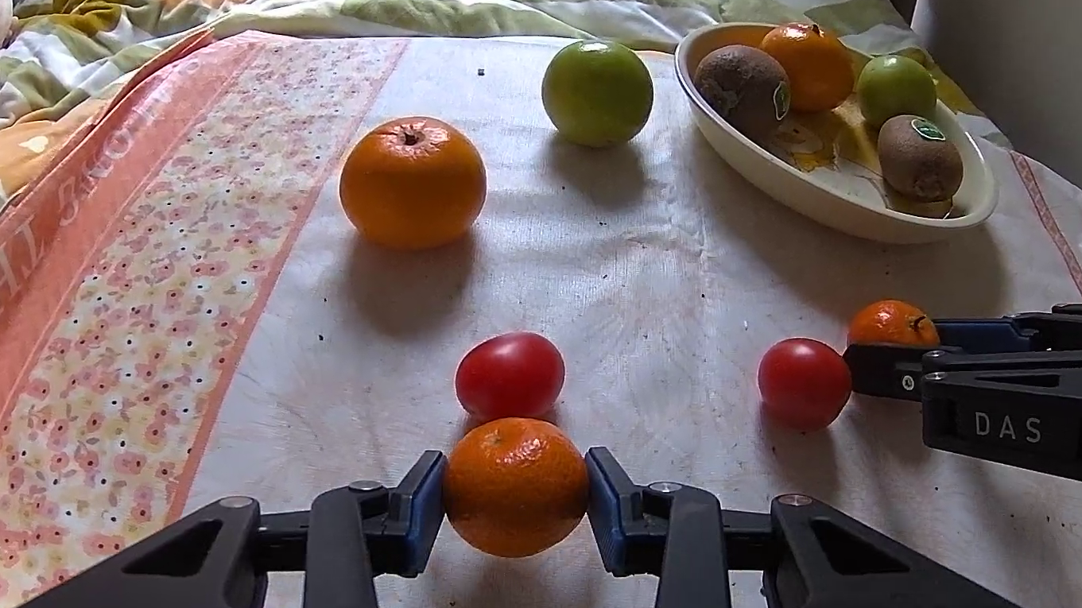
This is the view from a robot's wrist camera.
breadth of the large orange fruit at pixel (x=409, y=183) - 6 centimeters
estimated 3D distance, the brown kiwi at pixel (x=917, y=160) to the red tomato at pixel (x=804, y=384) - 17 centimeters
